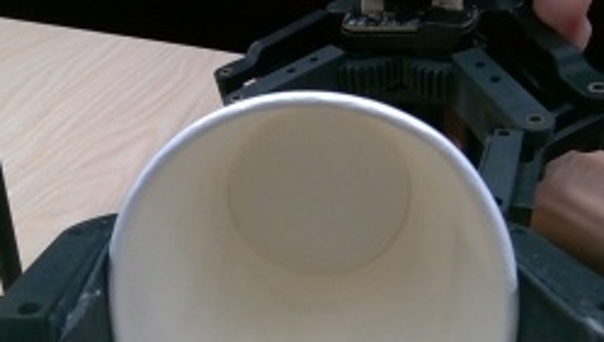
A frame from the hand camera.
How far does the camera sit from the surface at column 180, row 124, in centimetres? about 37.2 cm
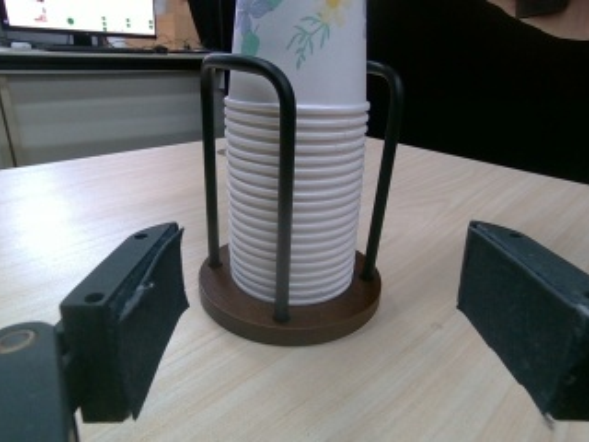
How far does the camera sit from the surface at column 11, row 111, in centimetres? about 133.8 cm
